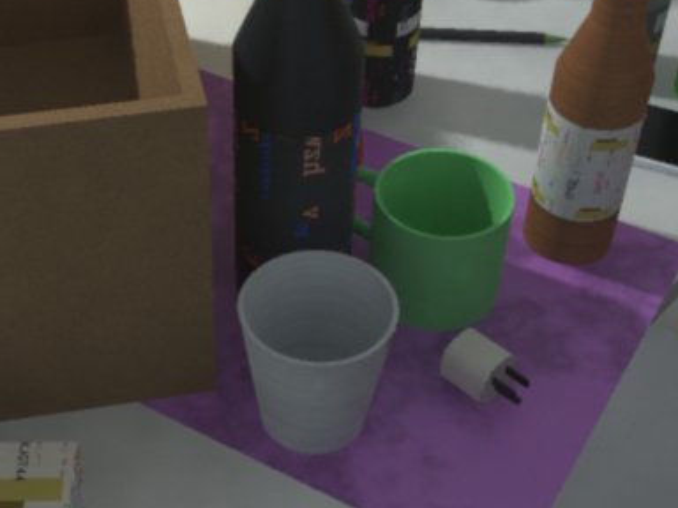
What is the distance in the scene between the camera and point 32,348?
0.741 m

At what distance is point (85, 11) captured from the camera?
1.048 meters

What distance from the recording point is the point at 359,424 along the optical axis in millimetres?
772

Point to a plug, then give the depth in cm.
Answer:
(481, 367), 78.9 cm

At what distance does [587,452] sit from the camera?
69.90 inches

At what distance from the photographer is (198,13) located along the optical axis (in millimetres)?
1101

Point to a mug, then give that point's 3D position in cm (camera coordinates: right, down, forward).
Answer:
(438, 205), at (6.6, -3.2, 88.6)

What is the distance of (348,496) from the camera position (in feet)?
2.470

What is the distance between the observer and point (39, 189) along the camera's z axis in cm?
66.3

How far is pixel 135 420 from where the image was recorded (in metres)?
0.785

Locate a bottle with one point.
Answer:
(595, 108)
